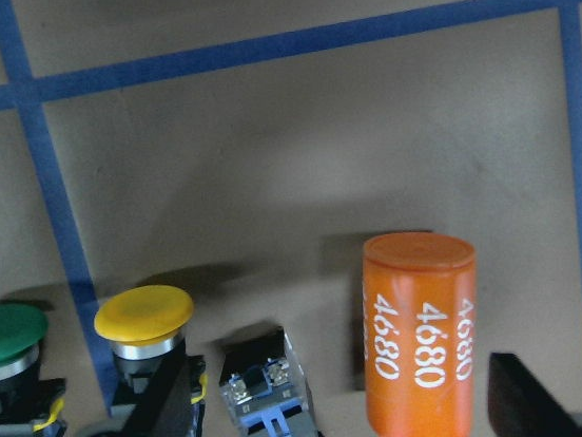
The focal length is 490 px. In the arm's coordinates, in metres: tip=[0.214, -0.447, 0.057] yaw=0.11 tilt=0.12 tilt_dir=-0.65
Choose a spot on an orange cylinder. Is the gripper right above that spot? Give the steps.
Orange cylinder: at (419, 325)
Where the gripper would land: (318, 282)
Offset right in the image ≈ 0.034 m
Offset up in the image ≈ -0.002 m
Image right, in the arm's axes = (cos(yaw), sin(yaw)) = (cos(0.11), sin(0.11)) = (0.994, 0.110)
Image up, in the arm's axes = (-sin(yaw), cos(yaw)) = (-0.110, 0.994)
Move = offset right · image right + offset up · image up = 0.034 · (0.994, 0.110) + (-0.002) · (-0.110, 0.994) = (0.034, 0.002) m
Goal = tip + move = (0.214, -0.447) + (0.034, 0.002) = (0.248, -0.445) m
Distance to move = √(0.034² + 0.002²) = 0.034 m
Lined up (within 0.02 m)? 0.034 ≥ 0.02, so no
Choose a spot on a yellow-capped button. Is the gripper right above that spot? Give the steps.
Yellow-capped button: at (144, 317)
Where the gripper would land: (318, 282)
Offset right in the image ≈ -0.071 m
Offset up in the image ≈ 0.001 m
Image right, in the arm's axes = (cos(yaw), sin(yaw)) = (cos(0.11), sin(0.11)) = (0.994, 0.110)
Image up, in the arm's axes = (-sin(yaw), cos(yaw)) = (-0.110, 0.994)
Move = offset right · image right + offset up · image up = -0.071 · (0.994, 0.110) + 0.001 · (-0.110, 0.994) = (-0.071, -0.007) m
Goal = tip + move = (0.214, -0.447) + (-0.071, -0.007) = (0.143, -0.454) m
Distance to move = √((-0.071)² + (-0.007)²) = 0.071 m
Lined up (within 0.02 m)? 0.071 ≥ 0.02, so no
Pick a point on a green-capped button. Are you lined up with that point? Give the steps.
Green-capped button: at (1, 331)
Where the gripper would land: (318, 282)
Offset right in the image ≈ -0.128 m
Offset up in the image ≈ -0.004 m
Image right, in the arm's axes = (cos(yaw), sin(yaw)) = (cos(0.11), sin(0.11)) = (0.994, 0.110)
Image up, in the arm's axes = (-sin(yaw), cos(yaw)) = (-0.110, 0.994)
Move = offset right · image right + offset up · image up = -0.128 · (0.994, 0.110) + (-0.004) · (-0.110, 0.994) = (-0.127, -0.018) m
Goal = tip + move = (0.214, -0.447) + (-0.127, -0.018) = (0.087, -0.465) m
Distance to move = √((-0.127)² + (-0.018)²) = 0.128 m
Lined up (within 0.02 m)? 0.128 ≥ 0.02, so no
